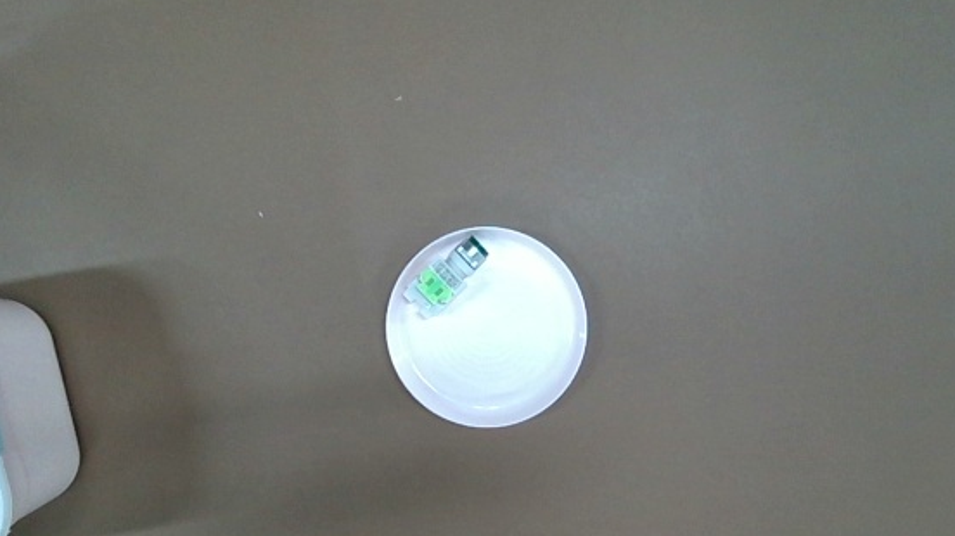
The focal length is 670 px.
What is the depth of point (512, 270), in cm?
62.3
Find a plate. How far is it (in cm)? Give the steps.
Pixel: (488, 362)
Endpoints: (386, 326), (587, 326)
Apparent size = 587 - 386 = 201 px
Actual size ~ 18.6 cm
Distance = focal length * actual size / apparent size = 670 * 18.6 / 201 = 62.0 cm
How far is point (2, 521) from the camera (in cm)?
50.3
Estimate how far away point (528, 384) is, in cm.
63.1
